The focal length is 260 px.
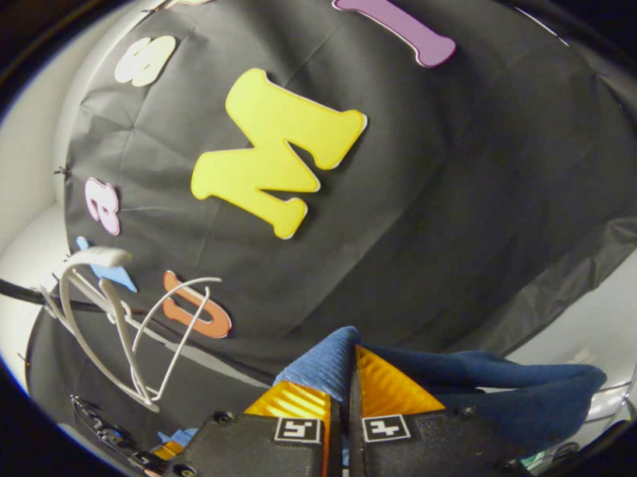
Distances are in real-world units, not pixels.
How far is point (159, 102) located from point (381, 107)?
0.533 m

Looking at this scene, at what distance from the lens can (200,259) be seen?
0.647 meters

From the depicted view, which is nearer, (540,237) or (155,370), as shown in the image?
(540,237)

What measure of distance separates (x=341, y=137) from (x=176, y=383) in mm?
1091

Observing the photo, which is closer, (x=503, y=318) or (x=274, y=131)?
(x=274, y=131)

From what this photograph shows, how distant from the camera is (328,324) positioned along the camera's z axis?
2.383ft

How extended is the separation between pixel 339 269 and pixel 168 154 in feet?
1.782

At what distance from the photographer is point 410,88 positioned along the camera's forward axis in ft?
1.240

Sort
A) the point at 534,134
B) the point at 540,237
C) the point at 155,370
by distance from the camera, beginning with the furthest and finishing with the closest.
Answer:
the point at 155,370, the point at 540,237, the point at 534,134

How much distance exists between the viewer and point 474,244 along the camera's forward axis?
0.553 meters

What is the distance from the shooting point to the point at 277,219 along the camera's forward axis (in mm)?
547

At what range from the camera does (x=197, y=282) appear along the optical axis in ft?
2.252

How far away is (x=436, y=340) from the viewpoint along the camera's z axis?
30.60 inches

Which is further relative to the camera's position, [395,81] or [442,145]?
[442,145]

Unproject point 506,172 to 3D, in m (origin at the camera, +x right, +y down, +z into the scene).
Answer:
(0.429, -0.184, 0.441)

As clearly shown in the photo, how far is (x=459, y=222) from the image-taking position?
0.523 m

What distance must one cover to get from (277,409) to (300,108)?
1.636 feet

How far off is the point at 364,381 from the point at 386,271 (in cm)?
53.8

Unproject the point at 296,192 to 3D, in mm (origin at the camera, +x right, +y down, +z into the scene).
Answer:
(-46, -109, 512)

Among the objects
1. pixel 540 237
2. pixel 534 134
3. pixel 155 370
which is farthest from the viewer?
pixel 155 370

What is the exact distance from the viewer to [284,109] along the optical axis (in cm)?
42.6

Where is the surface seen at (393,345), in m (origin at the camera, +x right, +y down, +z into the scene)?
(0.257, 0.426, 0.777)

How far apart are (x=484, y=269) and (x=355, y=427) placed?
2.334 feet
